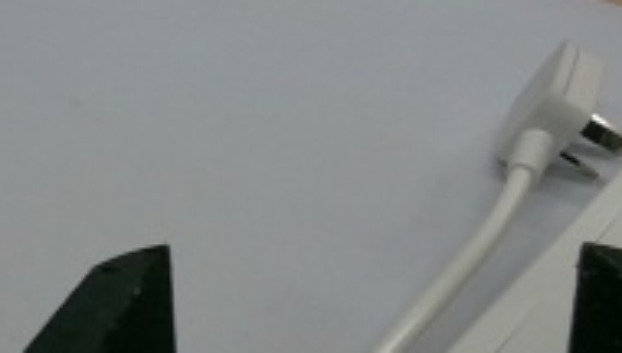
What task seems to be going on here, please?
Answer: Possibly picking up a plug
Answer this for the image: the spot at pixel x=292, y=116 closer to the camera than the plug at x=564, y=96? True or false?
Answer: false
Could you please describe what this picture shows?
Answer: A white electrical plug with metal prongs and a white cord lies on a plain pale grey surface beside a whitish object, with two dark gripper fingers at the lower edges.
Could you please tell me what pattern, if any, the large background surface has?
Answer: No pattern, it looks plain
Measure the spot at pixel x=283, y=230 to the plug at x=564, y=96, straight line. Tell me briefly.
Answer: About 0.095 m apart.
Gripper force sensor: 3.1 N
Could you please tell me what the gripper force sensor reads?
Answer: The gripper force sensor reads 3.1 N.
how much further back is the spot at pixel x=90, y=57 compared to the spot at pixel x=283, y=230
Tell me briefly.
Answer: 0.089 m more distance.
